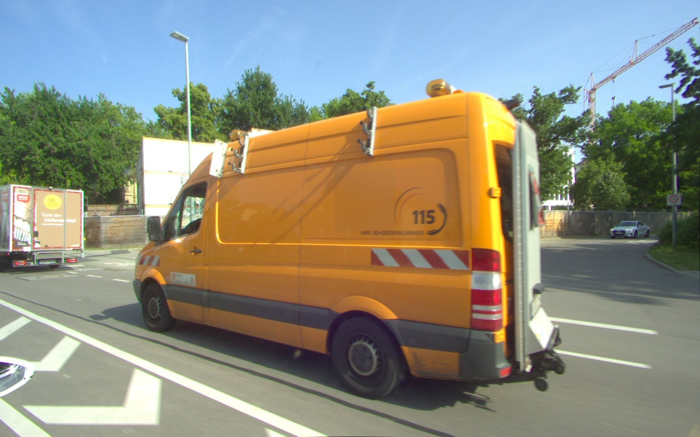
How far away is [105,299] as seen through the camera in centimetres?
758

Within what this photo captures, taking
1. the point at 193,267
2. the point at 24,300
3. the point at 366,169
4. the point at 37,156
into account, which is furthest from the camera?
the point at 37,156

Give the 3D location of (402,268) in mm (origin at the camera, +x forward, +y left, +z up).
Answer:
(2873, -420, -331)

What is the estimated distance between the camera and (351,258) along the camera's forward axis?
10.5 feet

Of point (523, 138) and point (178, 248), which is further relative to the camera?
point (178, 248)

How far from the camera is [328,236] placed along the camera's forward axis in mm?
3420

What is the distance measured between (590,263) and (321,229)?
14961 millimetres

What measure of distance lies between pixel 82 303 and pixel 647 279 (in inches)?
568

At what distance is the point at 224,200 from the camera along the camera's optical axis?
432cm

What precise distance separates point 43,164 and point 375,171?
153ft

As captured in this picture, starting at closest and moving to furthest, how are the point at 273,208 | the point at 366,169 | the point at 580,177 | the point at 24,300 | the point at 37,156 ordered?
the point at 366,169 → the point at 273,208 → the point at 24,300 → the point at 37,156 → the point at 580,177

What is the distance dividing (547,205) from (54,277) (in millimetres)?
13975

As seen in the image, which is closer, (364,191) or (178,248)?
(364,191)

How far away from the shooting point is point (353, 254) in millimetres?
3204

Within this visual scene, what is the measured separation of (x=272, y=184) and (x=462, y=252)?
7.18ft

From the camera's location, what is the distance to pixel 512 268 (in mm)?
2510

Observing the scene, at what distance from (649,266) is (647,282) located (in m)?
4.72

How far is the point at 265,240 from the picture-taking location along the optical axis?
388 cm

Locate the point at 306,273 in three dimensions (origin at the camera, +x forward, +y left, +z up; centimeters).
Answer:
(349, 43, -45)

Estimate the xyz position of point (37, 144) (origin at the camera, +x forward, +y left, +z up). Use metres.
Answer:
(35.04, 30.65, 7.62)

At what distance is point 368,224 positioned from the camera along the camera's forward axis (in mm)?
3160

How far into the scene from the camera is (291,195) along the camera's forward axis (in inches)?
146

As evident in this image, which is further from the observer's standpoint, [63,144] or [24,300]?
[63,144]
